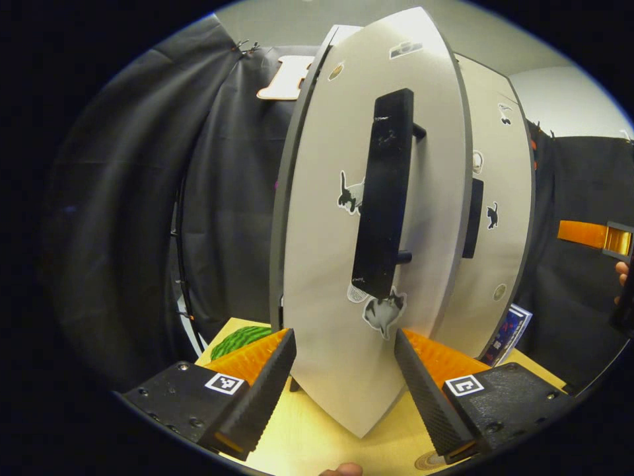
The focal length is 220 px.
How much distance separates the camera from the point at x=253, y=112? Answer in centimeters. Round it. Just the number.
60

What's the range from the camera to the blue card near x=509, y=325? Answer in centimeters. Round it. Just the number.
34

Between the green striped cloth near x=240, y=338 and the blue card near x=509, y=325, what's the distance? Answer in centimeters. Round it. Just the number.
72

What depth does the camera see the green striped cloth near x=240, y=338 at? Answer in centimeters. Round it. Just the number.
46

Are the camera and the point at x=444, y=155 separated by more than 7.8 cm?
yes

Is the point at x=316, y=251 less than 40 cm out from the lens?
yes

